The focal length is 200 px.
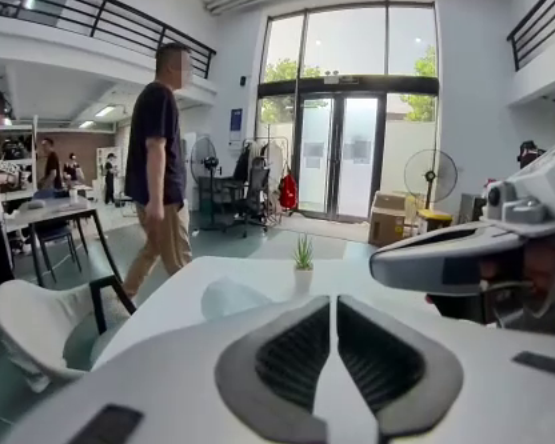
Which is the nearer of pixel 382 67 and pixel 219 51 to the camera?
pixel 382 67

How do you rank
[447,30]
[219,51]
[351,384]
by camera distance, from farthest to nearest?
[219,51] > [447,30] > [351,384]

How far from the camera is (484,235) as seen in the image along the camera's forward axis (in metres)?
0.087

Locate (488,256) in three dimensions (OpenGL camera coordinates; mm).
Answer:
(115, -24, -73)

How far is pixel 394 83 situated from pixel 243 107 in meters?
2.777

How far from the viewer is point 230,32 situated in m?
3.360

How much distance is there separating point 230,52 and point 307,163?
9.622 ft

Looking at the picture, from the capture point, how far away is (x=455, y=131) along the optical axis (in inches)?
76.75

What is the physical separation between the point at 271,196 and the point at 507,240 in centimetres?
338.2

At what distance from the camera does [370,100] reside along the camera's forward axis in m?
2.746

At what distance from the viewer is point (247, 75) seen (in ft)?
11.086

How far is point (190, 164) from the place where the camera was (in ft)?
13.027

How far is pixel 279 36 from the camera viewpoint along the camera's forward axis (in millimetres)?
3182

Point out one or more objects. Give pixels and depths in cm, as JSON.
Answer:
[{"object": "pale pouch", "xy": [235, 296], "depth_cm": 36.6}]

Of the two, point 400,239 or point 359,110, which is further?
point 359,110

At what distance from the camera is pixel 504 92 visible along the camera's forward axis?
134.4 cm

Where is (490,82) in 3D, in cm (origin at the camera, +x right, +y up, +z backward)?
(300.6, 206.2, -143.4)

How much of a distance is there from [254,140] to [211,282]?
144.14 inches
